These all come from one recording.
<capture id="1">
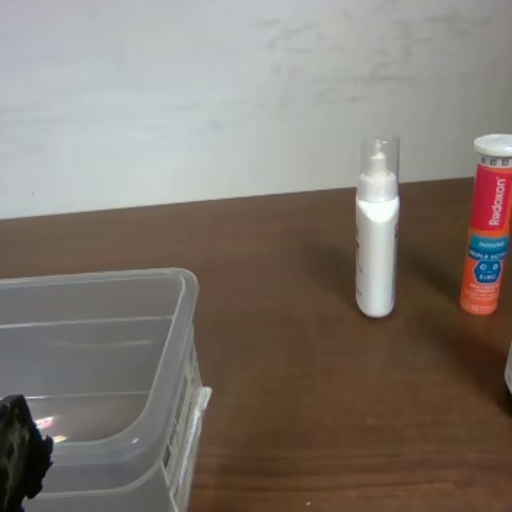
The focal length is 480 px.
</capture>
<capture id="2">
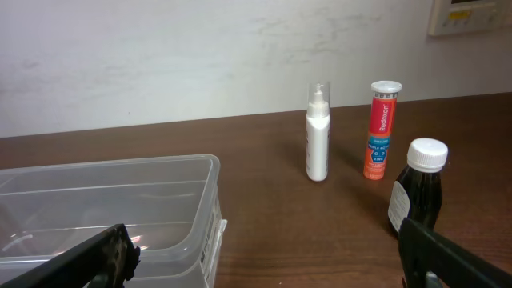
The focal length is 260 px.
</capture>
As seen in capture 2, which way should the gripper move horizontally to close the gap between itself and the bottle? right
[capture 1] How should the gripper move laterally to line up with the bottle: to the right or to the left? right
